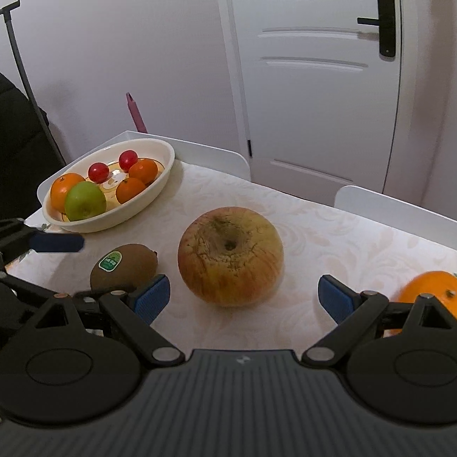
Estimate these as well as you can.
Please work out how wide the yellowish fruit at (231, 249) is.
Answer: 6.9 centimetres
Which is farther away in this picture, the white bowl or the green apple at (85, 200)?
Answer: the white bowl
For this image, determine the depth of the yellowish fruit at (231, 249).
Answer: 16.1 centimetres
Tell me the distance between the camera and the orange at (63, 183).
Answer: 28.3 centimetres
